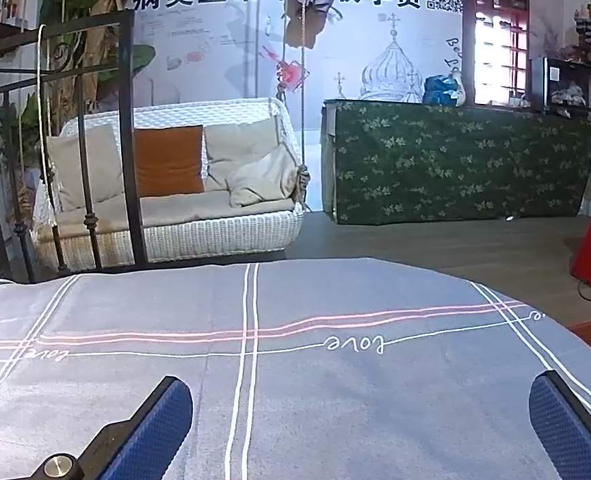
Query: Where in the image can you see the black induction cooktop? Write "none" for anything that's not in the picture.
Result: none
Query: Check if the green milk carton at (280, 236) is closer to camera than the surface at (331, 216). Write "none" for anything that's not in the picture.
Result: none
